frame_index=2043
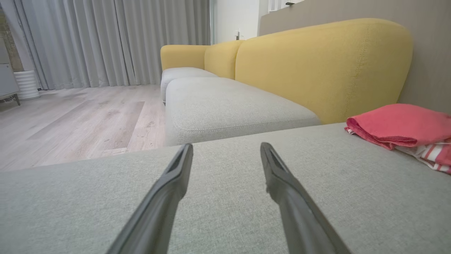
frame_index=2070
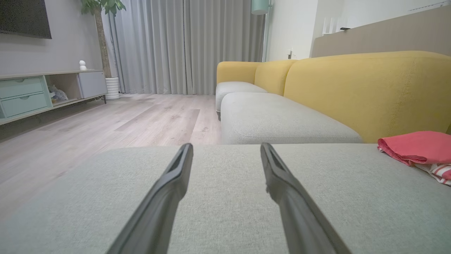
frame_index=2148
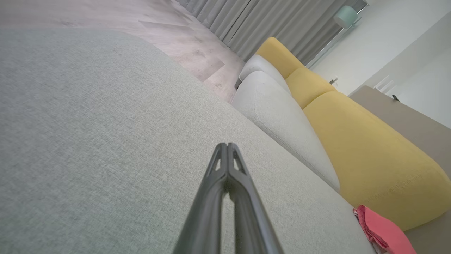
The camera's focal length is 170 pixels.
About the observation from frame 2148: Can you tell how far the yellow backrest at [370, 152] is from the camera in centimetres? It's 79.7 cm away.
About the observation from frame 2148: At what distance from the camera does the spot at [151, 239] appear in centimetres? The camera is 13.8 cm from the spot at [151, 239].
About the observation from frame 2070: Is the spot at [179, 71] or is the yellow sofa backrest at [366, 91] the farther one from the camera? The spot at [179, 71], by depth.
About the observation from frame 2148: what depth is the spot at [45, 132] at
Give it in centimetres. Approximately 13.8 cm.
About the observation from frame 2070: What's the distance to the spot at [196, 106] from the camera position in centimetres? Close to 255.6 cm.
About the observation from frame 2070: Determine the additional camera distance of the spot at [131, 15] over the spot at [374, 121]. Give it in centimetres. The gap is 238.2 cm.
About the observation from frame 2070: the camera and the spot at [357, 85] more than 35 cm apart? yes
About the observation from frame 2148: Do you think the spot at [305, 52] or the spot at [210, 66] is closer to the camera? The spot at [210, 66], by the look of it.
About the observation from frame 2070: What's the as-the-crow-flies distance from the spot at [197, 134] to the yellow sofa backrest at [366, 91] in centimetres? Somewhere around 120.1 cm.
